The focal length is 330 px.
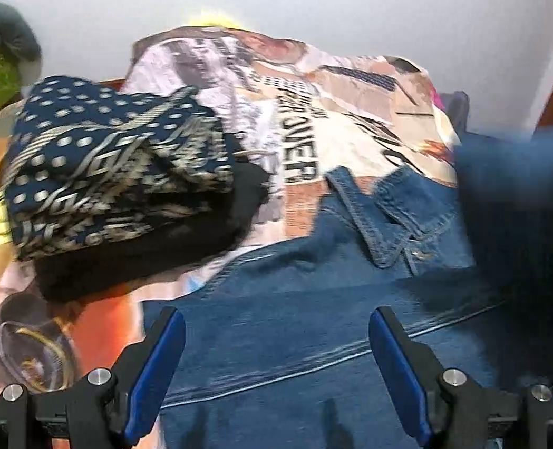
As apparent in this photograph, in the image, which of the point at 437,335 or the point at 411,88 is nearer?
the point at 437,335

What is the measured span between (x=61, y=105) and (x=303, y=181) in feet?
0.933

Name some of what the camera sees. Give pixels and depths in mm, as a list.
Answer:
- jacket (303, 365): 203 mm
- bed (319, 112): 460 mm

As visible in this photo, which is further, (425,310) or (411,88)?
(411,88)

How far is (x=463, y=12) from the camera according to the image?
117.5 centimetres

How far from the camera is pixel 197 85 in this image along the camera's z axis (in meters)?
0.528

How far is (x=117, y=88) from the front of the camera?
0.778m

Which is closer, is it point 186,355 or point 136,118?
point 186,355

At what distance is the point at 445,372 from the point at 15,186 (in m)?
0.295

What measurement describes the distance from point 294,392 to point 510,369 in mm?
157

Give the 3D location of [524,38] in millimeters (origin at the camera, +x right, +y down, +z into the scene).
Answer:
(1453, -1105, 1242)

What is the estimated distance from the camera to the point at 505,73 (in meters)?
1.429

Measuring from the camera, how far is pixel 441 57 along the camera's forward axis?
1.378 metres

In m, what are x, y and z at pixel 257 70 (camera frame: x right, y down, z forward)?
(-0.039, -0.316, 0.613)

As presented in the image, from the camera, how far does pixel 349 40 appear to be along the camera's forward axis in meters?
1.311

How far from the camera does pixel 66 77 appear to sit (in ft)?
0.967

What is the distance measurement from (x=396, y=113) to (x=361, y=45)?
2.923 feet

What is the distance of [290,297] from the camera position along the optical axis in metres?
0.257
